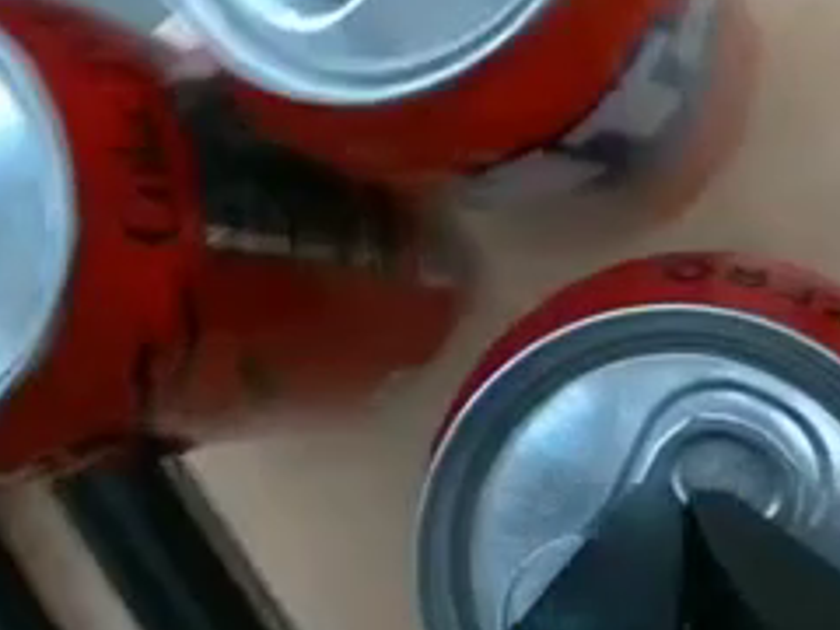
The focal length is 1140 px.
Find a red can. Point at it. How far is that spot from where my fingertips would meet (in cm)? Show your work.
Where the fingertips would meet: pixel (685, 538), depth ≈ 11.0 cm
Red can: pixel (29, 274), depth ≈ 12.5 cm
Forward = object depth − fingertip depth = 12.5 − 11.0 = 1.5 cm
Right of the fingertips ≈ -7.1 cm
Down from the fingertips ≈ -2.6 cm
Straight-line distance = √(forward² + right² + down²) = √(1.5² + (-7.1)² + (-2.6)²) = 7.7 cm
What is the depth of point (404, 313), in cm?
20.3
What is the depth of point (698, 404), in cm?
12.5
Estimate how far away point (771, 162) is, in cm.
22.5
